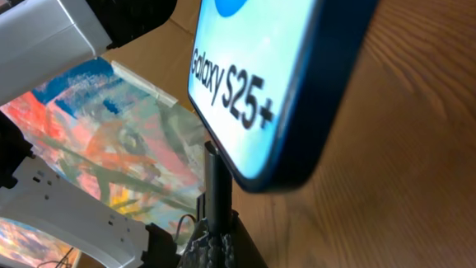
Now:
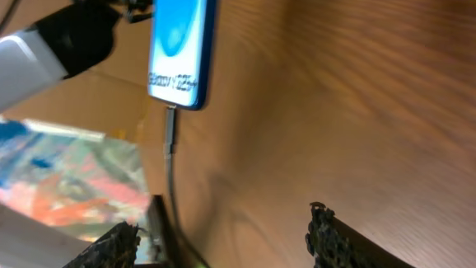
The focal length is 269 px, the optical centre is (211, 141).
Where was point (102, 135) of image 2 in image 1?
[175, 101]
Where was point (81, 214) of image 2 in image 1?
[127, 165]
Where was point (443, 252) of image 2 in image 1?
out of view
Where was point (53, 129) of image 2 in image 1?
[134, 79]
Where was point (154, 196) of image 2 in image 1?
hidden
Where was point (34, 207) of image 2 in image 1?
[90, 143]
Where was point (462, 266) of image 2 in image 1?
out of view
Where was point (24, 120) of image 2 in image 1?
[112, 62]
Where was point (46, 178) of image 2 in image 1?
[110, 122]
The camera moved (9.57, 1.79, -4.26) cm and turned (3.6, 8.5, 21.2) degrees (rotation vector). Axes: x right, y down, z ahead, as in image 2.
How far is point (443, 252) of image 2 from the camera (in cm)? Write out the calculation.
Same point in image 1: out of view, so can't triangulate
Depth ≈ 18.7 cm
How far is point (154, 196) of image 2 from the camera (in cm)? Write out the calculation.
Same point in image 1: hidden, so can't triangulate
Depth ≈ 63.8 cm
